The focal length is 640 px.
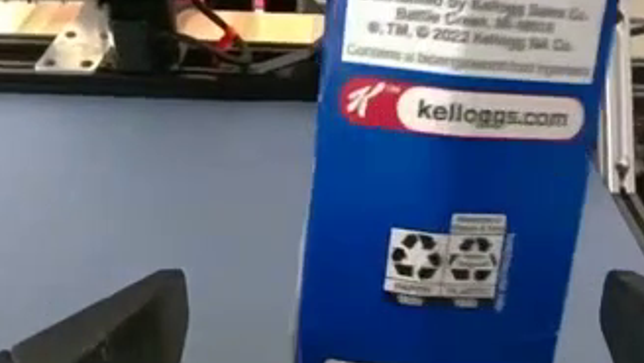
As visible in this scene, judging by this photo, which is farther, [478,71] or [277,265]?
[277,265]

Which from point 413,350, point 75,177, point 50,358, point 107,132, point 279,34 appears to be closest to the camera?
point 50,358

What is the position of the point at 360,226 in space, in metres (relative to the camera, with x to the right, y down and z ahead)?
(0.006, 0.007, 0.094)

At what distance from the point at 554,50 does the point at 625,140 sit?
420 mm

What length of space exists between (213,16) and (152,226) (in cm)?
24.0

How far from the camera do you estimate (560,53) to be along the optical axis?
89 millimetres

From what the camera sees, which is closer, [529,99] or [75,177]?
[529,99]

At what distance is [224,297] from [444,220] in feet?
0.941

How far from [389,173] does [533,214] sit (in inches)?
0.86

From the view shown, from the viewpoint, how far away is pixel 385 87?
0.295 ft

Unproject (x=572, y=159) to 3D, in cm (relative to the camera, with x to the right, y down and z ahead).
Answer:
(3.6, -0.3, 9.1)

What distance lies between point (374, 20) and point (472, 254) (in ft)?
0.120

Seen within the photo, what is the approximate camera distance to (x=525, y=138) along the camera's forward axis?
91 mm

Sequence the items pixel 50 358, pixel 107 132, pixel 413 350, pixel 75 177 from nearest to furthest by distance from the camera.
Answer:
1. pixel 50 358
2. pixel 413 350
3. pixel 75 177
4. pixel 107 132

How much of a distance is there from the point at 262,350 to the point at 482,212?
10.38 inches

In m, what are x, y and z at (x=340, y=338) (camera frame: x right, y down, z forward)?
(0.003, 0.024, 0.098)

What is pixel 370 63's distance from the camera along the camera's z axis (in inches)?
3.53

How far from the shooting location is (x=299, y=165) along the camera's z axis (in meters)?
0.465

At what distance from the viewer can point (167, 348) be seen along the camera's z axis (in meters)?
0.097

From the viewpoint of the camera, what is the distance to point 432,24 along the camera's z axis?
0.088 meters

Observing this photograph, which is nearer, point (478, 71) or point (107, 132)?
point (478, 71)

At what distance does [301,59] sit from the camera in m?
0.522

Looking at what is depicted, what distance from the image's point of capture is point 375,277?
0.312 ft
